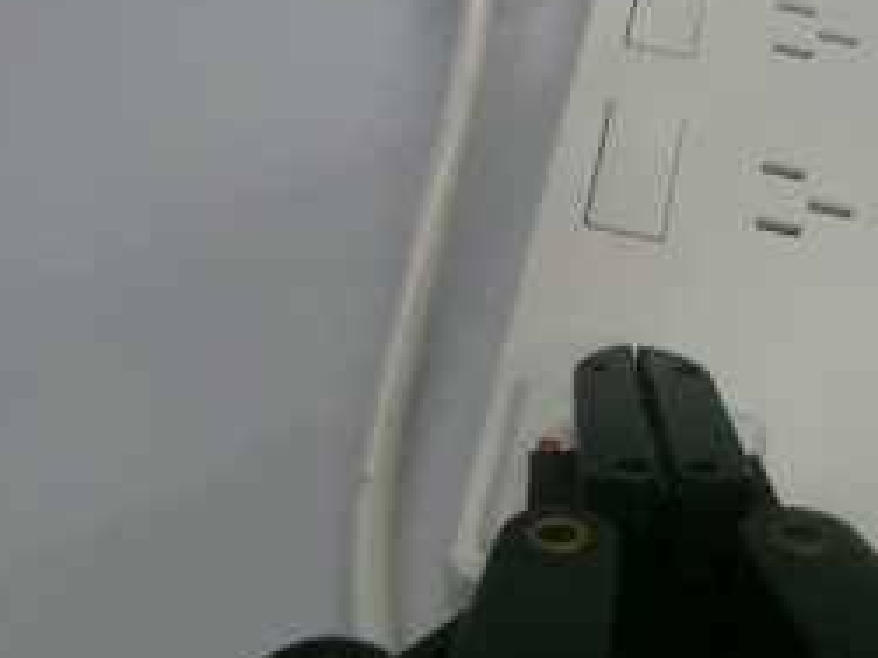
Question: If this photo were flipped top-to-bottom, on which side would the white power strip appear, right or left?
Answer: right

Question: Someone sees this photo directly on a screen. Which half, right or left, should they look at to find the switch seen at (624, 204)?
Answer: right

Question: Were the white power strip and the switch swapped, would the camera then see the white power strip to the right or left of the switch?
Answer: left

